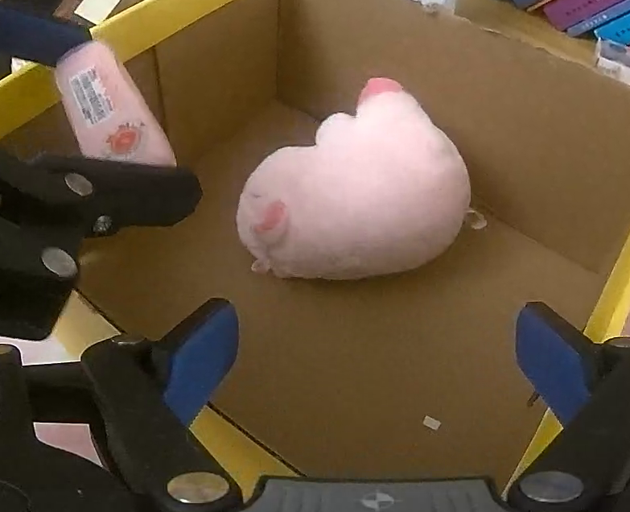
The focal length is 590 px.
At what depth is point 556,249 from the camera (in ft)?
1.044

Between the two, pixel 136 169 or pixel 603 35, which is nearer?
pixel 136 169

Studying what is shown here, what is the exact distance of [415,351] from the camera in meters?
0.284

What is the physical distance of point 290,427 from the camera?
10.33 inches

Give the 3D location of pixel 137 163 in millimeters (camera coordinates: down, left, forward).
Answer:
(-23, 47, 154)

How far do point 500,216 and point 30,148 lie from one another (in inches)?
9.74

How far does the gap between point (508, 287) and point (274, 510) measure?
0.272m

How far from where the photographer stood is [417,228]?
26.7 cm

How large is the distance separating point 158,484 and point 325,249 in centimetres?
21.1

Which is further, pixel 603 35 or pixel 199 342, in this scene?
pixel 603 35

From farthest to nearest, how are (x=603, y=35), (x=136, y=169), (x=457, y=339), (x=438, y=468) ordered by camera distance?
(x=603, y=35)
(x=457, y=339)
(x=438, y=468)
(x=136, y=169)

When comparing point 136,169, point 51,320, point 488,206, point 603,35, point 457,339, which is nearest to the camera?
point 51,320

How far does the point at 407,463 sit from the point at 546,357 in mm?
151

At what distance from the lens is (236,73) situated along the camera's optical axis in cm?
33.6

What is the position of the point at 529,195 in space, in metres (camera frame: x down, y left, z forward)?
(-0.031, -0.114, 0.305)

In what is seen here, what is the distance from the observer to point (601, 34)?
0.373 meters

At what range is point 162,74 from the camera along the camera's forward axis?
285 mm

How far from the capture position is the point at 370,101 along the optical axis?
0.904 ft

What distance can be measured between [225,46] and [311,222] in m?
0.121

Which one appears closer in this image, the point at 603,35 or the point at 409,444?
the point at 409,444

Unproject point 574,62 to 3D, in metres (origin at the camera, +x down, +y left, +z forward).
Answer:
(-0.084, -0.115, 0.240)

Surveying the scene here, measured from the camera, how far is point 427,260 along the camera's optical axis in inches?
11.37

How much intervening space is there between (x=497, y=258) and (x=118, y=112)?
21.9 cm
